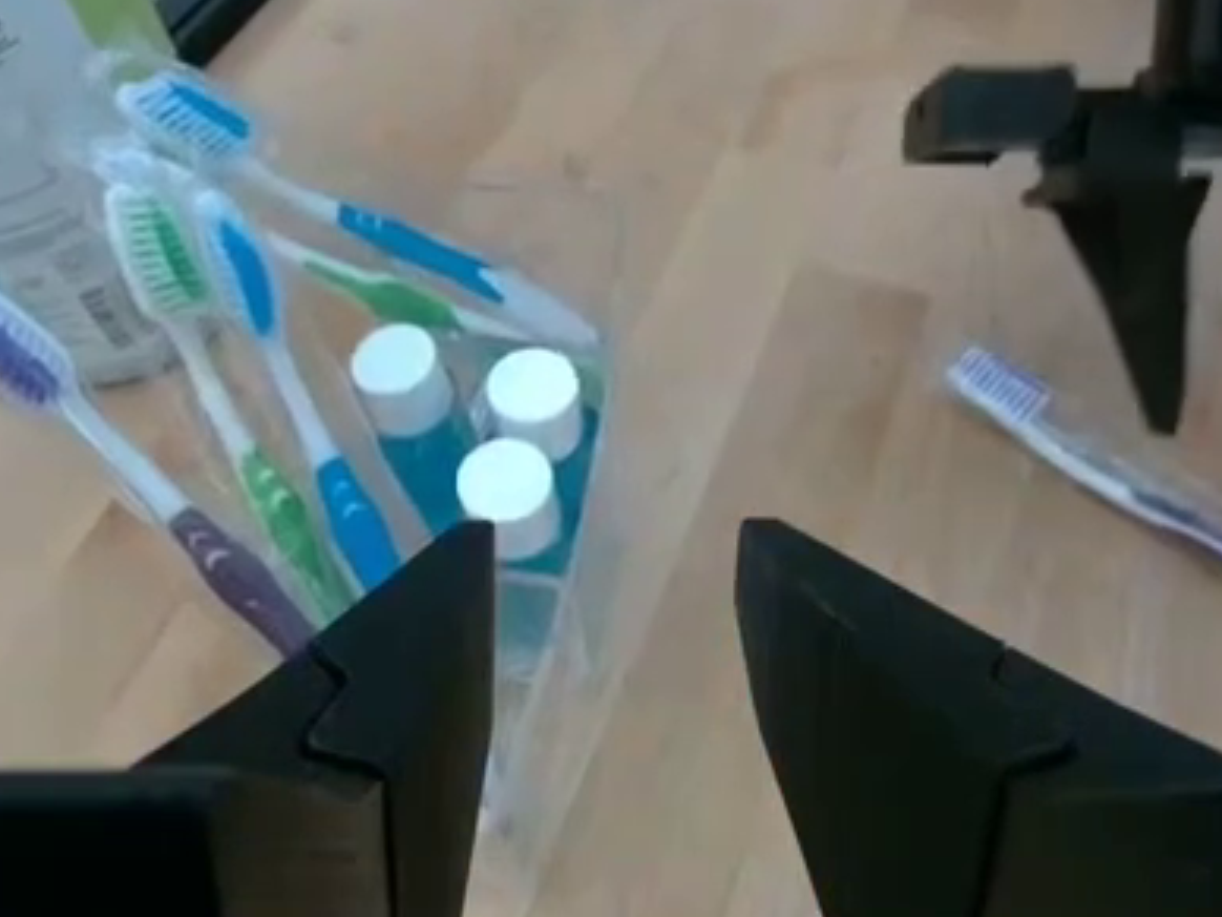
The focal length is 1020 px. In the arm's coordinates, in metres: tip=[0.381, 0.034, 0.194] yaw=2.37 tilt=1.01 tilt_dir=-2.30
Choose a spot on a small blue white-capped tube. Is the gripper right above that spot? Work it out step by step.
Small blue white-capped tube: at (502, 474)
Where the gripper would land: (616, 909)
Offset right in the picture ~ -0.020 m
Offset up in the picture ~ 0.074 m
Picture right, in the arm's axes = (cos(yaw), sin(yaw)) = (cos(2.37), sin(2.37)) = (-0.717, 0.697)
Picture up, in the arm's axes = (-sin(yaw), cos(yaw)) = (-0.697, -0.717)
Move = offset right * picture right + offset up * picture up = -0.020 * (-0.717, 0.697) + 0.074 * (-0.697, -0.717) = (-0.037, -0.067) m
New position = tip + move = (0.381, 0.034) + (-0.037, -0.067) = (0.344, -0.033) m
Length of the move = sqrt((-0.037)**2 + (-0.067)**2) = 0.077 m
Lined up (within 0.02 m)? 0.077 >= 0.02, so no
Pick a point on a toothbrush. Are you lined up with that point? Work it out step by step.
Toothbrush: at (14, 351)
Where the gripper would land: (616, 909)
Offset right in the picture ~ -0.111 m
Offset up in the picture ~ 0.074 m
Picture right, in the arm's axes = (cos(yaw), sin(yaw)) = (cos(2.37), sin(2.37)) = (-0.717, 0.697)
Picture up, in the arm's axes = (-sin(yaw), cos(yaw)) = (-0.697, -0.717)
Move = offset right * picture right + offset up * picture up = -0.111 * (-0.717, 0.697) + 0.074 * (-0.697, -0.717) = (0.028, -0.130) m
New position = tip + move = (0.381, 0.034) + (0.028, -0.130) = (0.409, -0.096) m
Length of the move = sqrt(0.028**2 + (-0.130)**2) = 0.133 m
Lined up (within 0.02 m)? 0.133 >= 0.02, so no
